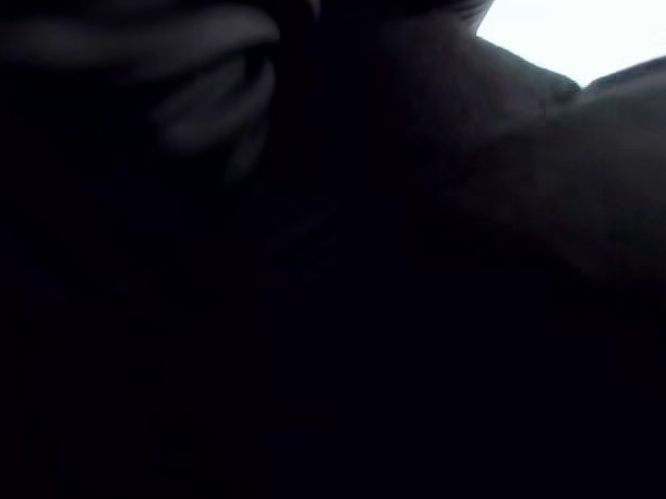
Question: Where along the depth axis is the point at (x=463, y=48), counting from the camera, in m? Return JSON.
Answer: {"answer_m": 0.070}

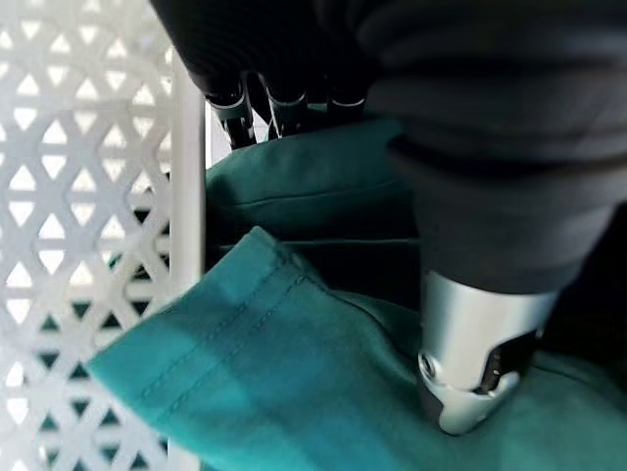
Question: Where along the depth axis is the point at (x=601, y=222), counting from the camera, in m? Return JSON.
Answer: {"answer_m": 0.058}

